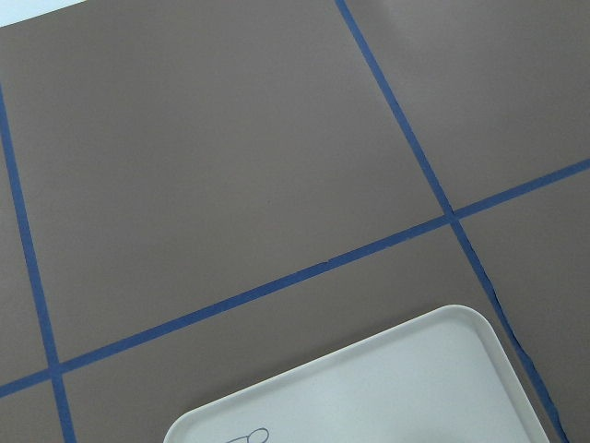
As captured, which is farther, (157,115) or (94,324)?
(157,115)

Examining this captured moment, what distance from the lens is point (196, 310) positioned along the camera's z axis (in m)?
0.402

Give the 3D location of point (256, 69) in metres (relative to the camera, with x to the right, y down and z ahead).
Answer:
(-0.043, -0.171, 0.476)

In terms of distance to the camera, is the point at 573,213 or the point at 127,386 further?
the point at 573,213

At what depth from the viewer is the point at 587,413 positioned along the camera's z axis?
372 millimetres

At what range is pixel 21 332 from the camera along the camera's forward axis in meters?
0.397

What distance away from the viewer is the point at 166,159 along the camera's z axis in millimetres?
447

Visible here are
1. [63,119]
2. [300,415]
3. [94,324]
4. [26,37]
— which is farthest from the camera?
[26,37]

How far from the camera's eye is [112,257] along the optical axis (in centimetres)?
41.7

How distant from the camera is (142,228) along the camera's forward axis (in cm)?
42.5

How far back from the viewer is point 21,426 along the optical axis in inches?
14.75

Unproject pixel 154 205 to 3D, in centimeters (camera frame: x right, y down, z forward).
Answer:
(-14.2, -1.9, 43.2)

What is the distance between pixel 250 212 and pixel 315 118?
125 mm

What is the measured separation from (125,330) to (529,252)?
391 millimetres

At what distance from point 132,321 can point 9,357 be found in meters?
0.115

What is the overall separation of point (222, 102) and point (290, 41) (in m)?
0.107

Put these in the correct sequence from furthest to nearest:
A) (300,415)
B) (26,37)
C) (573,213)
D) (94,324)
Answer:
1. (26,37)
2. (573,213)
3. (94,324)
4. (300,415)

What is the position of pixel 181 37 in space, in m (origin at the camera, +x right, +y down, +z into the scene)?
(-0.131, -0.213, 0.490)

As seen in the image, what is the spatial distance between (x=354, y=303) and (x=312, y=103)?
0.216m

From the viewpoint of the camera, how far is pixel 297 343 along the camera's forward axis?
393 millimetres

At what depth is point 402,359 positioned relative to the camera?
38.6cm

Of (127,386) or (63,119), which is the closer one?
(127,386)

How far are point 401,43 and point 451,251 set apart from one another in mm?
242
